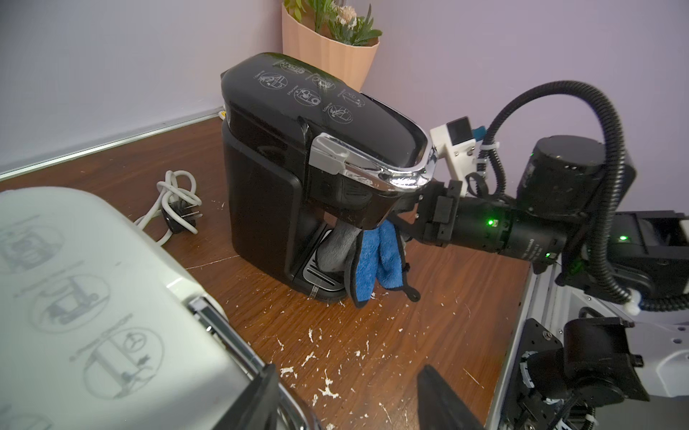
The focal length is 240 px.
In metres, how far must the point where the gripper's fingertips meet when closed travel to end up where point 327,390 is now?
0.252

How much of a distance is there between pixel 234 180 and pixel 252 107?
0.086 metres

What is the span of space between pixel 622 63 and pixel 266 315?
0.643m

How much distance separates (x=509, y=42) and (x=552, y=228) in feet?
1.278

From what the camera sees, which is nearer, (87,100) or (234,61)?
(87,100)

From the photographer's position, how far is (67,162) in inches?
14.77

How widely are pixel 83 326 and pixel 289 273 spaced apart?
10.36 inches

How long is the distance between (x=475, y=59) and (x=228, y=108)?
502 mm

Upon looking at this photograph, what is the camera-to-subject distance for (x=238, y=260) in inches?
14.28

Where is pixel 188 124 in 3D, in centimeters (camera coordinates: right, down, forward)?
(-31.5, -19.7, 48.6)

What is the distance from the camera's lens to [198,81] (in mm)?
483

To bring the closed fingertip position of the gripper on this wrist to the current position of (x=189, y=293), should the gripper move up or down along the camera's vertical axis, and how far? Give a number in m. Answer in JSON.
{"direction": "up", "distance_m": 0.024}

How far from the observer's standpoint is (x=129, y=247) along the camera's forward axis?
0.343 feet

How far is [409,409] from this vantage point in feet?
1.045

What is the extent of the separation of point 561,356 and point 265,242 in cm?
44.2

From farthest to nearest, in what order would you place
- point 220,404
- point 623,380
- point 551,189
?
1. point 623,380
2. point 551,189
3. point 220,404

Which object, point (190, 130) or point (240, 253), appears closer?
point (240, 253)

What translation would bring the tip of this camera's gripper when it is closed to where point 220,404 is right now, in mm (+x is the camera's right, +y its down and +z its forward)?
(-42, 5, -14)

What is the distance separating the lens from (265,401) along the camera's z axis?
0.250 feet

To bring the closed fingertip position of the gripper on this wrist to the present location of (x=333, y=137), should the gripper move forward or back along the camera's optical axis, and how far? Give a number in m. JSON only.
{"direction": "forward", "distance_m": 0.103}

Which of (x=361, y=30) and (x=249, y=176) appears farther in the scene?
(x=361, y=30)

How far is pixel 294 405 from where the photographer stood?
0.097 meters

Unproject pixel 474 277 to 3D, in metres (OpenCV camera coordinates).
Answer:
(0.259, 0.092, 0.482)

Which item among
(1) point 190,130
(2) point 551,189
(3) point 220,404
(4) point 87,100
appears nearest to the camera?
(3) point 220,404

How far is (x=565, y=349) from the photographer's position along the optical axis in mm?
328

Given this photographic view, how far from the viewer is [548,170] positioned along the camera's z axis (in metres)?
0.206

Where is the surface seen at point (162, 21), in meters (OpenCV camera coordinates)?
(-0.291, -0.310, 0.386)
